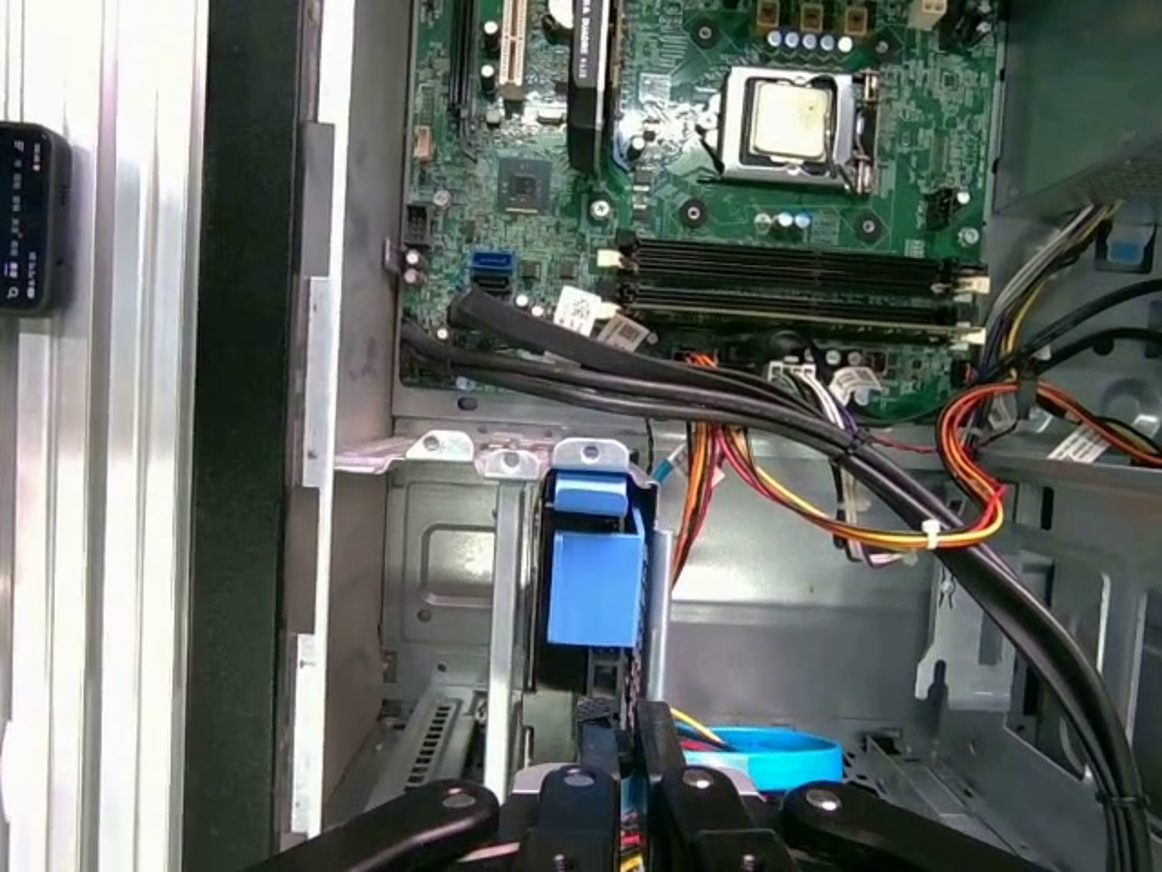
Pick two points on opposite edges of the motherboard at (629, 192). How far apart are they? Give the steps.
Actual size ≈ 24.5 cm
Opposite edges: (408, 181), (986, 212)
Size in pixels = √((986 − 408)² + (212 − 181)²) = 579 px
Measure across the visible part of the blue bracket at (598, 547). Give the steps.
Actual size ≈ 4.0 cm
Opposite edges: (593, 646), (602, 474)
Size in pixels = √((602 − 593)² + (646 − 474)²) = 172 px
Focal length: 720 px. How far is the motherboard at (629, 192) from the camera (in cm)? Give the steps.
Depth = focal length × actual size / size in pixels = 720 × 24.5 / 579 = 30.5 cm
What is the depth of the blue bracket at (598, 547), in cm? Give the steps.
Depth = focal length × actual size / size in pixels = 720 × 4.0 / 172 = 16.7 cm
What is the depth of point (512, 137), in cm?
29.6
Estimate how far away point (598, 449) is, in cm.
16.3
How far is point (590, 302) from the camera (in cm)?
23.0
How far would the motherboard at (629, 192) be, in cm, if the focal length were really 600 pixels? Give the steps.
Depth = focal length × actual size / size in pixels = 600 × 24.5 / 579 = 25.4 cm
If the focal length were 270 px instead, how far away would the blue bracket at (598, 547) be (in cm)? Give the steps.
Depth = focal length × actual size / size in pixels = 270 × 4.0 / 172 = 6.3 cm
